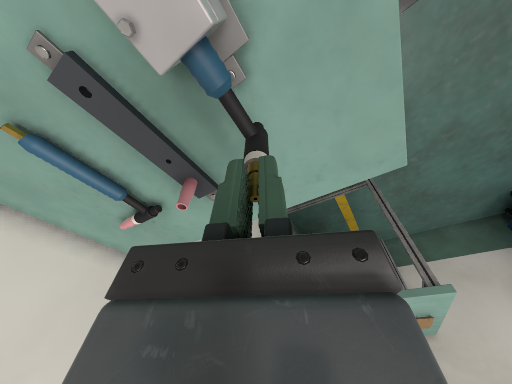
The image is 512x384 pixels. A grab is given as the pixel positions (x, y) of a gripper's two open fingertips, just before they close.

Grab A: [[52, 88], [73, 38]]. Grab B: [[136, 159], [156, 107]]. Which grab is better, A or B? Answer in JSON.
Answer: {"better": "B", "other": "off_balance"}

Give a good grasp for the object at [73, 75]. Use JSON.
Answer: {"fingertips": [[131, 149], [163, 124]]}

